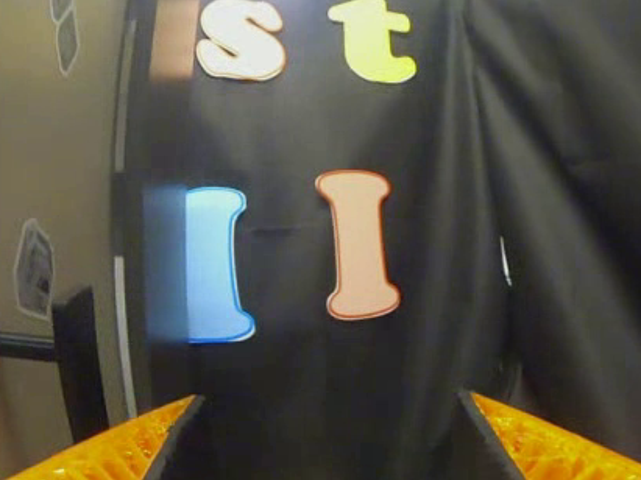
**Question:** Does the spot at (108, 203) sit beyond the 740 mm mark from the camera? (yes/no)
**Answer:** no

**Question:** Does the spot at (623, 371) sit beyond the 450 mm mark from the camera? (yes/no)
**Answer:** yes

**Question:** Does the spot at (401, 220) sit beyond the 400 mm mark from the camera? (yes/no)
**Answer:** yes

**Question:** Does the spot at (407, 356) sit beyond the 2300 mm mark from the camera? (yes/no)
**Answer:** no

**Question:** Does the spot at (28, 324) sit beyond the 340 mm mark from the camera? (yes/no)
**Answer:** no

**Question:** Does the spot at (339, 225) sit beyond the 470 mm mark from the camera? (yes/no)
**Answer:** yes

